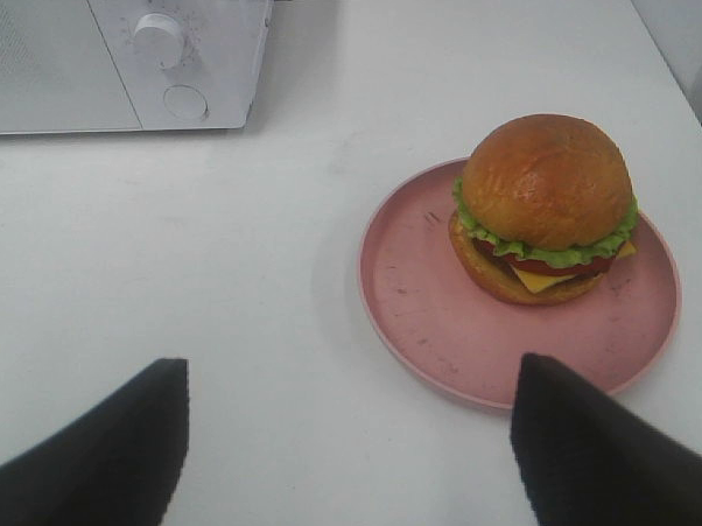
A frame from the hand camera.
Query: Please report the distance between the lens and the round glossy-bunned burger. Report lengths in millimetres. Roughly is fine.
Result: ~329 mm
Query: How far does the camera sit from the spot at pixel 48,397, in millimetres? Roughly is fine.
Result: ~373 mm
Query: If I'm looking through this camera, how far away is the spot at pixel 60,256, in millimetres? Roughly is fine.
Result: ~448 mm
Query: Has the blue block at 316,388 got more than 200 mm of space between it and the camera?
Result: blue block not found
